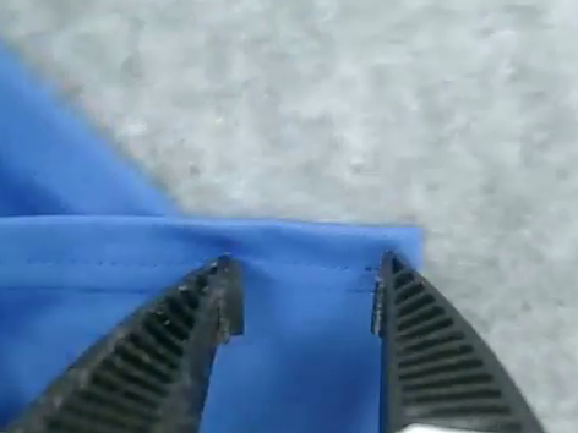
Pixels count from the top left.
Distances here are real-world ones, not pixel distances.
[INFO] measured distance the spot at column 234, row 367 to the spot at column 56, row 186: 59 mm
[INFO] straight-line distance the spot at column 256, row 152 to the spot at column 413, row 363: 55 mm
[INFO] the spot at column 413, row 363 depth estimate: 97 mm
